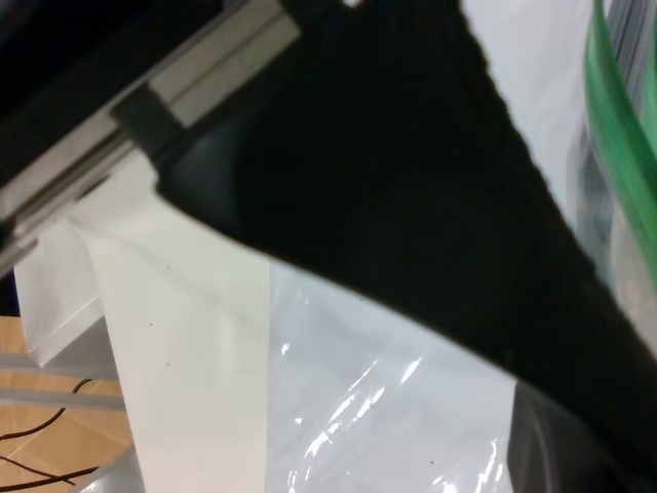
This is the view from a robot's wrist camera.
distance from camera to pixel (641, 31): 226 mm
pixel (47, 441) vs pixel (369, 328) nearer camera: Pixel (369, 328)
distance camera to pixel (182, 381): 324 mm
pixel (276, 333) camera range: 294 mm
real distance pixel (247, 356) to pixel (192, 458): 58 mm
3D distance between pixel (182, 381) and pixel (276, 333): 66 mm
